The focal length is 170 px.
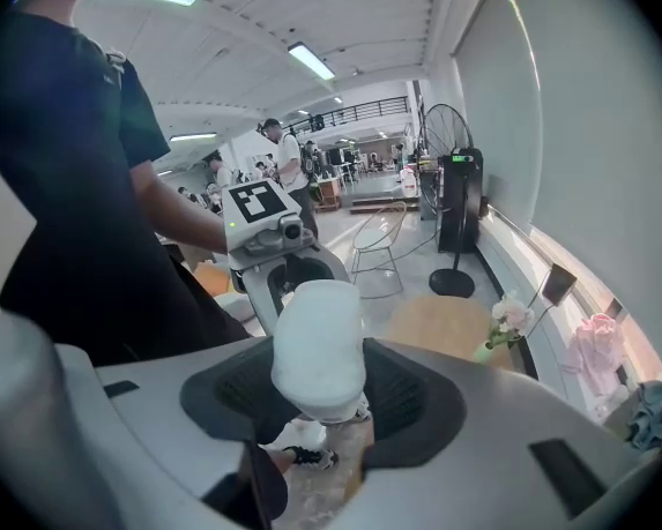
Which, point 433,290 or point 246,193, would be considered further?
point 433,290

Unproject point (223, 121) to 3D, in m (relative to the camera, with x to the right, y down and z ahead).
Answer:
(-2.466, -3.280, 2.873)

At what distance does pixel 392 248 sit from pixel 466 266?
0.916 meters

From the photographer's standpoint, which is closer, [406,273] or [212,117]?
[406,273]

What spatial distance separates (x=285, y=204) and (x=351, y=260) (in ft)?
6.520

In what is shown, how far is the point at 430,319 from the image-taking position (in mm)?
724

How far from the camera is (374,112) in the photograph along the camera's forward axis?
3.496m

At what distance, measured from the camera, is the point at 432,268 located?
1730mm

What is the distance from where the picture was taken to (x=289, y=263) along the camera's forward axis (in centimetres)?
19.9

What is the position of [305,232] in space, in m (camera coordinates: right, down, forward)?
(-0.031, -0.039, 0.206)

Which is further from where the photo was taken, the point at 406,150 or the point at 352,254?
the point at 406,150

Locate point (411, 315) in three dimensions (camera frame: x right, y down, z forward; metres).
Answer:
(0.377, 0.240, 0.768)

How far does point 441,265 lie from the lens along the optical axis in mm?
1745

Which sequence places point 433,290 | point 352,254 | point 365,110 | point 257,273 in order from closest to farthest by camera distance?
point 257,273
point 433,290
point 352,254
point 365,110

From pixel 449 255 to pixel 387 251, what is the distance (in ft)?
2.495

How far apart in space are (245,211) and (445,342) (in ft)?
2.622

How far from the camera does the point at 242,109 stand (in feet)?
9.030

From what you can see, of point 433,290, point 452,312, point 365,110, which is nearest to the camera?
point 452,312

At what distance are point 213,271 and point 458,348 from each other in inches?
87.23

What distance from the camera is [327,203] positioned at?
170.85 inches

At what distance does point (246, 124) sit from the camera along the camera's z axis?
330.2 centimetres

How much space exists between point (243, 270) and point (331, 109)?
538.7 centimetres

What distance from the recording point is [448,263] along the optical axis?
1.730m
